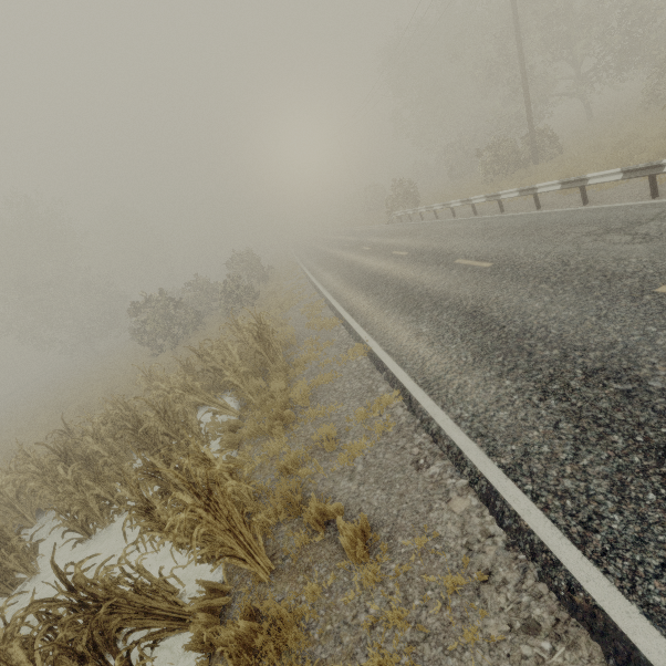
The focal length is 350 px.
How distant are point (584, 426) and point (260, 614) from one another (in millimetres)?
3938

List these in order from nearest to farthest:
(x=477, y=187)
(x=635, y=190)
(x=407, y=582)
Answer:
(x=407, y=582) → (x=635, y=190) → (x=477, y=187)

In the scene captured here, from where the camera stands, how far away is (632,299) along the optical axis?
17.0 ft

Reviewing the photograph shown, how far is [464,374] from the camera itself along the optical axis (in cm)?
552

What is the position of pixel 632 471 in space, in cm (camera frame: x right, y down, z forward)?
(261, 121, 312)

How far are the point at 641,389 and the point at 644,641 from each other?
7.93 feet

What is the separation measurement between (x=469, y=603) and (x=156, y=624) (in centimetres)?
359

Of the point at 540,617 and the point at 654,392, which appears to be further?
the point at 654,392

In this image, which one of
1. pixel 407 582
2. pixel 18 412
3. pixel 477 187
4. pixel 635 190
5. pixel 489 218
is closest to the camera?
pixel 407 582

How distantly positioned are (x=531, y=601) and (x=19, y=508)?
11051 millimetres

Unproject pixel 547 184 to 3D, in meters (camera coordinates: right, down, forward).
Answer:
(6.78, -4.70, 11.39)

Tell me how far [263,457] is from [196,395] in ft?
10.7

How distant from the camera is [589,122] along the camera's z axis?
24.4 meters

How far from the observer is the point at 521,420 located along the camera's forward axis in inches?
165

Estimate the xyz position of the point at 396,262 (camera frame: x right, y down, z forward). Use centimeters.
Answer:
(251, -276, 1406)

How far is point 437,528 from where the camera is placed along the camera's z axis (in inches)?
145

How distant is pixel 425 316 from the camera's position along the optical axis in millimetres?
8117

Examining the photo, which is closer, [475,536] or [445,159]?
[475,536]

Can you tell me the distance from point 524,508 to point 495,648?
3.75 feet

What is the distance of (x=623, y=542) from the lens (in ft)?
8.91

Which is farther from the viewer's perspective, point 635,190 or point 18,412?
point 18,412

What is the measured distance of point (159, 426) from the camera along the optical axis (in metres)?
7.55
